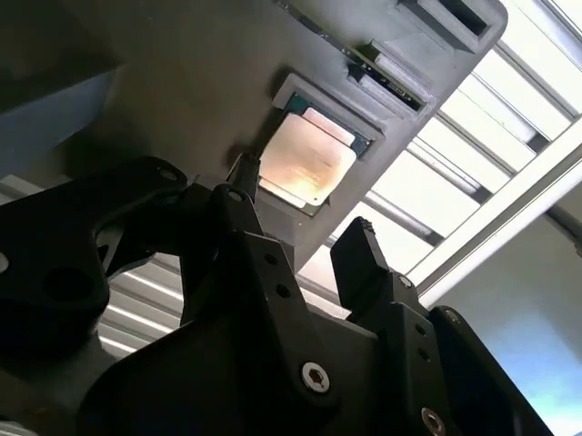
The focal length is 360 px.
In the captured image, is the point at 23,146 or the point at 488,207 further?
the point at 488,207

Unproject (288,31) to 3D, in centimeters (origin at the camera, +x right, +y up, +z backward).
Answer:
(-0.1, 8.6, -16.4)

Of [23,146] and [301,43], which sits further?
[301,43]

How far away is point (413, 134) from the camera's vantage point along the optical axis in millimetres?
190

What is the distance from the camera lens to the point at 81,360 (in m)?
0.061

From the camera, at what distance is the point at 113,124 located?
187 millimetres

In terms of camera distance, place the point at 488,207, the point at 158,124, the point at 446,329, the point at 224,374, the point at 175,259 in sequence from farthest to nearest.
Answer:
the point at 175,259 > the point at 488,207 > the point at 158,124 > the point at 446,329 > the point at 224,374

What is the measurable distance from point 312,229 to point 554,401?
2335 mm

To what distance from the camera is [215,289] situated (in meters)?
0.090

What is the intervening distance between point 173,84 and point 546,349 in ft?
6.609

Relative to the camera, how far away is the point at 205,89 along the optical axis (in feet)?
0.583

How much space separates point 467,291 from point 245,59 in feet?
4.897

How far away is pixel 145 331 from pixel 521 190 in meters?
0.285

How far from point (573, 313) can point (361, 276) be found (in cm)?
183.6

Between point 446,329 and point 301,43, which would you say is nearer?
point 446,329

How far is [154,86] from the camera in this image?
17.7 cm

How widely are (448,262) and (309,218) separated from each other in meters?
0.106

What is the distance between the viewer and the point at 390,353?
0.275ft

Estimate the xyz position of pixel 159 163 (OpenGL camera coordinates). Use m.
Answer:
(-0.040, 0.017, -0.110)

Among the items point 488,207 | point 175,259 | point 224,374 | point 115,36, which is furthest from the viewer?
point 175,259

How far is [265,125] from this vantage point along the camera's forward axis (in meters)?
0.187

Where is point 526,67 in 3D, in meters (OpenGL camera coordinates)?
(0.120, 0.076, -0.180)

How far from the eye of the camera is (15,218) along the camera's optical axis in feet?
0.223
